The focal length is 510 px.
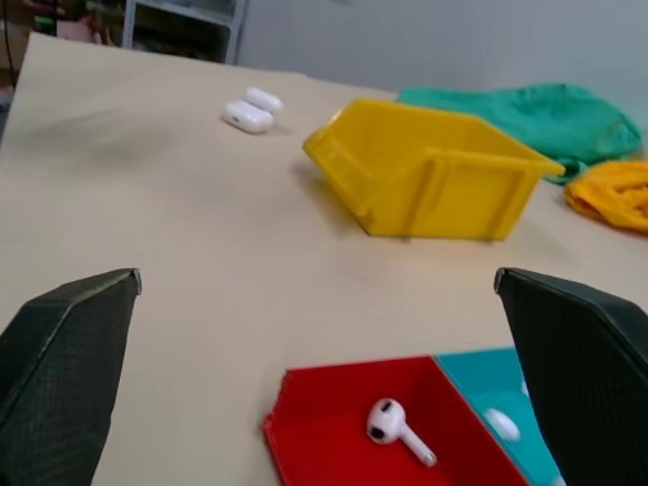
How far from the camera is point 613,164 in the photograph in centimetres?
69.7

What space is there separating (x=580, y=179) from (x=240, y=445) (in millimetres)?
562

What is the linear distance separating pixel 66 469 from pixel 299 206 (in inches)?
14.21

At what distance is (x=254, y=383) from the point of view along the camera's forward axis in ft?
0.779

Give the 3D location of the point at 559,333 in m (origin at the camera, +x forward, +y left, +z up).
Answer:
(0.082, -0.037, -0.014)

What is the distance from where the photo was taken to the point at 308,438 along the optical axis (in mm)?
217

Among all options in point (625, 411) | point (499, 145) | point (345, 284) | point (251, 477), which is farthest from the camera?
point (499, 145)

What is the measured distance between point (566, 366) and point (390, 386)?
0.165m

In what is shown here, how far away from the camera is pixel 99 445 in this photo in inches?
3.01

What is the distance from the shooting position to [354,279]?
34.7 centimetres

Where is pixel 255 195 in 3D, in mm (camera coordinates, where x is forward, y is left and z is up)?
(415, 56, 39)

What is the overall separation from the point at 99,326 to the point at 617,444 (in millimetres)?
76

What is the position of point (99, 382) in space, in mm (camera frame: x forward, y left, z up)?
(77, 35, -22)

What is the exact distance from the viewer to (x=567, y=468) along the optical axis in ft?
0.258

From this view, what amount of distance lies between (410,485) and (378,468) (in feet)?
0.048

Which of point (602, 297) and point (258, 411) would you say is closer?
point (602, 297)

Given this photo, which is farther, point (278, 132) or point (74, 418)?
point (278, 132)

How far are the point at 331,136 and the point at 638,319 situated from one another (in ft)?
1.321

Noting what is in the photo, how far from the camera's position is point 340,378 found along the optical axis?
0.729 feet

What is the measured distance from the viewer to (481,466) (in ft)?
0.693

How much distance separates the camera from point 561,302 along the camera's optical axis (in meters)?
0.082

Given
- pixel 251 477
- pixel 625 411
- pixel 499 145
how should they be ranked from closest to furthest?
pixel 625 411
pixel 251 477
pixel 499 145
